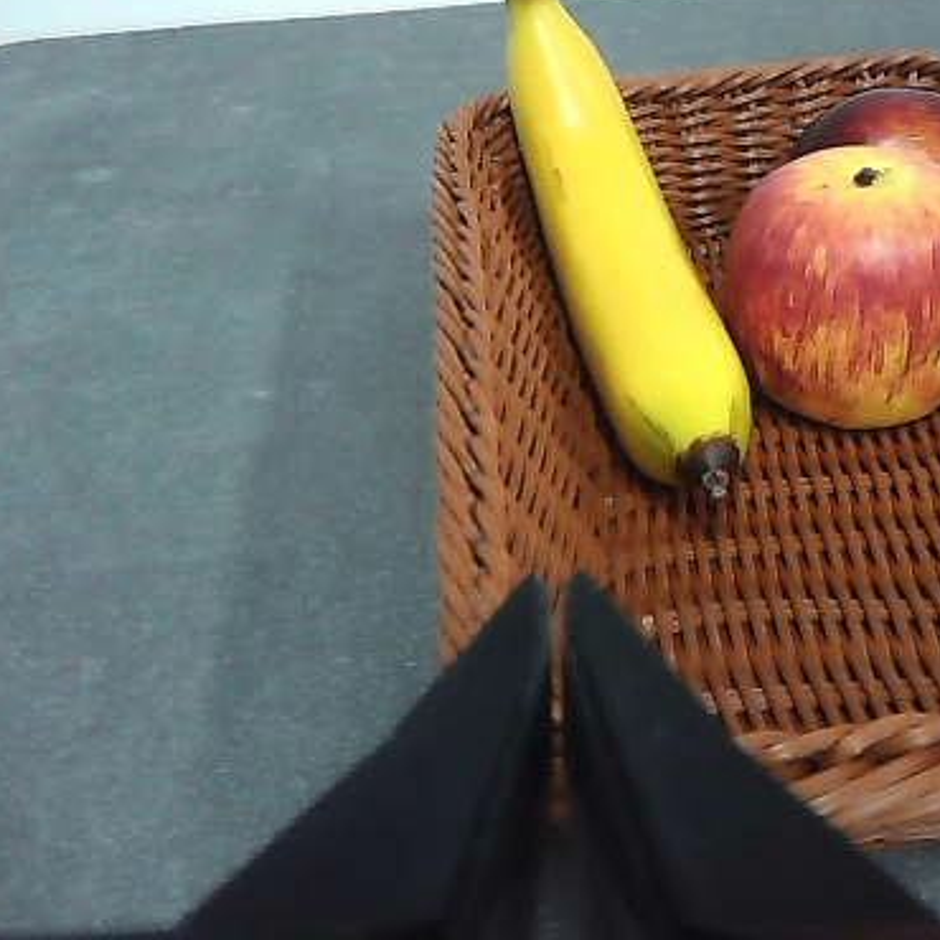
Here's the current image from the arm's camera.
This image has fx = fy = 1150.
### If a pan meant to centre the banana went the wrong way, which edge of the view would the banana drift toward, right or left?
Right.

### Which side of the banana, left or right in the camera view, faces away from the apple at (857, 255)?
Left.

